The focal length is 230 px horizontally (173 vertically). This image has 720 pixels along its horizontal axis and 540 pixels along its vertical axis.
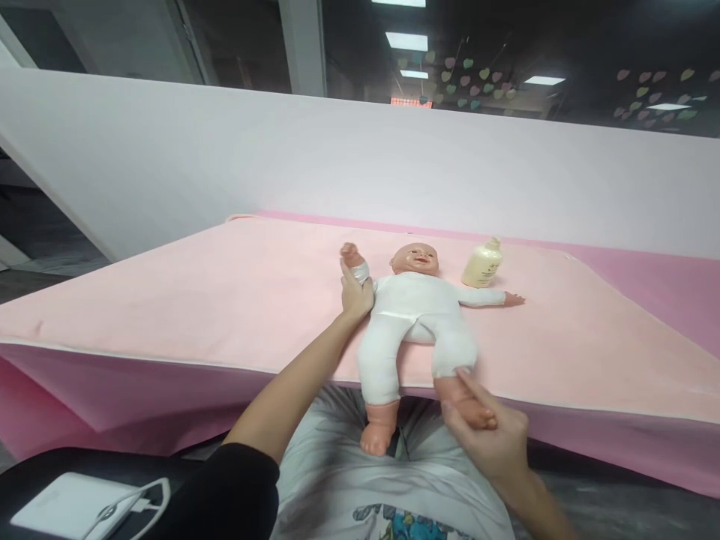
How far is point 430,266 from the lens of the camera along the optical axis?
19.55 inches

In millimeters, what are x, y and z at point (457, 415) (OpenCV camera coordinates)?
(97, 190, 217)

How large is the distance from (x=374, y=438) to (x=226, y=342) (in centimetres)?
29.4

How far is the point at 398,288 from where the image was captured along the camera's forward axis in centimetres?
47.1

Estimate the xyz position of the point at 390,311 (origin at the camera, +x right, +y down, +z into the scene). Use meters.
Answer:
(0.054, 0.096, 0.400)

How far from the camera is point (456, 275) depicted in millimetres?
607

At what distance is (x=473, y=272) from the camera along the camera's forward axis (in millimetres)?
529

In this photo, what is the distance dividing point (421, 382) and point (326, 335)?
0.560 feet

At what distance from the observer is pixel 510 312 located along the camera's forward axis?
0.461 metres

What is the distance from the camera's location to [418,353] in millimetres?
380

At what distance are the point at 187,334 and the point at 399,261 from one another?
1.363 feet

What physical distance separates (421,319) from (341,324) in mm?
135

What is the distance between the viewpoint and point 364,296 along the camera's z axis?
44.5 centimetres

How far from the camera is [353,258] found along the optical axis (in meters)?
0.461

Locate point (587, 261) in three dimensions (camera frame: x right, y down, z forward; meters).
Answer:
(0.944, -0.046, 0.819)

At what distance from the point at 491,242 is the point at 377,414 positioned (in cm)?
45.9

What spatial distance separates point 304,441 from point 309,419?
1.90 inches

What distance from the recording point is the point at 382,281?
50.7 centimetres
